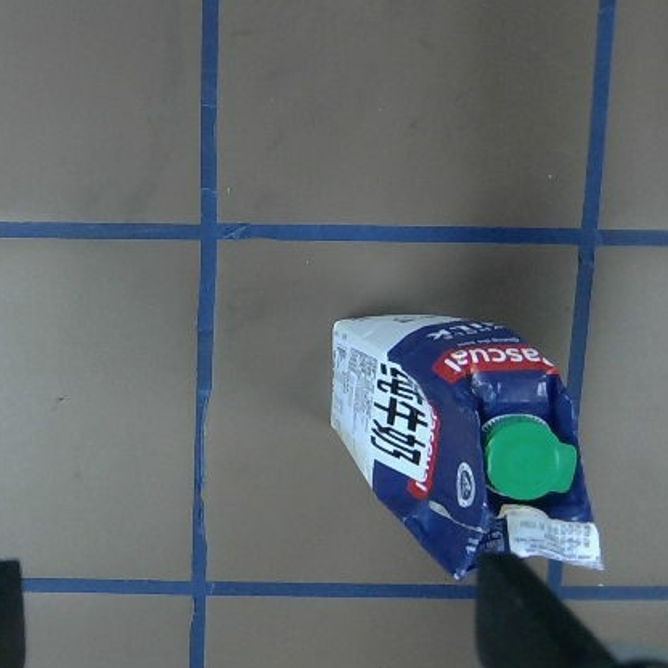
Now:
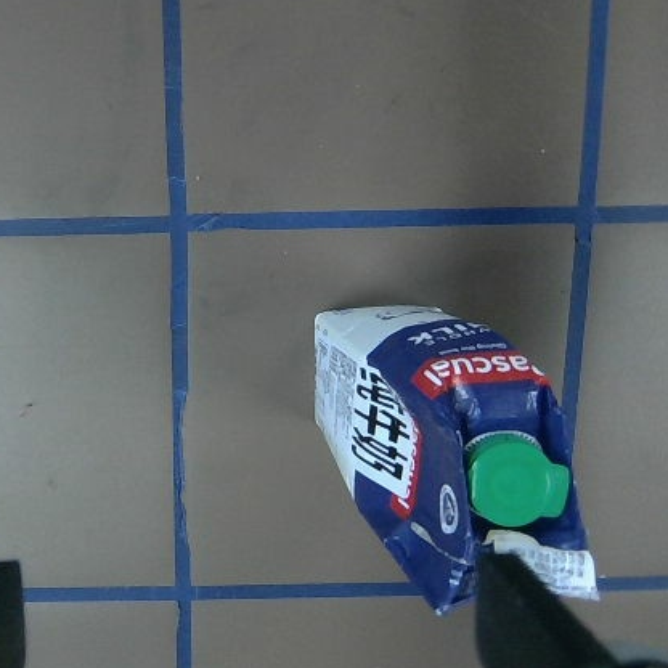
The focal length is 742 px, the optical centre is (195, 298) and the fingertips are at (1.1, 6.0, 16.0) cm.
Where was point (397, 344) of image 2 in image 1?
[416, 340]
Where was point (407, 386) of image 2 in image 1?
[427, 374]
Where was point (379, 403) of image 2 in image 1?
[399, 395]
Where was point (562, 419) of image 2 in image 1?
[570, 405]
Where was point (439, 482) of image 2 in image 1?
[457, 460]
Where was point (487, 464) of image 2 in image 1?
[502, 442]
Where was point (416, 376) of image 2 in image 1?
[437, 364]
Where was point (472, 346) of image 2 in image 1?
[488, 339]
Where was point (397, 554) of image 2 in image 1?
[416, 531]
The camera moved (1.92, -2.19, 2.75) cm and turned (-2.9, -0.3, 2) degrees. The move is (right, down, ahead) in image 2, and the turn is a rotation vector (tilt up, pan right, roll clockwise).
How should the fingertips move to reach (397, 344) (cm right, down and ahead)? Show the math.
Match in image 1: (416, 340)
Lens distortion: small
With the camera's turn undone = (416, 340) rotated by (2.9, 0.3, -2) degrees = (421, 295)
Shift in y = 295 - 344 = -49 px
Pixels from centre = 295 - 298 = -3 px
Depth = (focal length × move down - pixels from centre × move ahead) / shift = (742 × (-2.19) - (-3) × 2.75) / (-49) = (-1624.98 - (-8.25)) / (-49) = -1616.73 / (-49) = 33.0 cm
Right of the camera = (x - centre x) × depth / focal length = (397 - 195) × 33.0 / 742 = 9.0 cm
Down from the camera = (y - centre y) × depth / focal length = (344 - 298) × 33.0 / 742 = 2.0 cm
From the fingertips = (right, down, depth) - fingertips = (9.0, 2.0, 33.0) - (1.1, 6.0, 16.0) = (7.9, -4.0, 17.0) cm
Between the fingers? no
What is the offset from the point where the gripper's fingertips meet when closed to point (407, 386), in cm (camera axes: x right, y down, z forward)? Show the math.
Match in image 1: (427, 374)
Lens distortion: small
With the camera's turn undone = (427, 374) rotated by (2.9, 0.3, -2) degrees = (432, 328)
Shift in y = 328 - 386 = -58 px
Pixels from centre = 328 - 298 = 30 px
Depth = (focal length × move down - pixels from centre × move ahead) / shift = (742 × (-2.19) - 30 × 2.75) / (-58) = (-1624.98 - 82.5) / (-58) = -1707.48 / (-58) = 29.4 cm
Right of the camera = (x - centre x) × depth / focal length = (407 - 195) × 29.4 / 742 = 8.4 cm
Down from the camera = (y - centre y) × depth / focal length = (386 - 298) × 29.4 / 742 = 3.5 cm
From the fingertips = (right, down, depth) - fingertips = (8.4, 3.5, 29.4) - (1.1, 6.0, 16.0) = (7.3, -2.5, 13.4) cm
Between the fingers? no
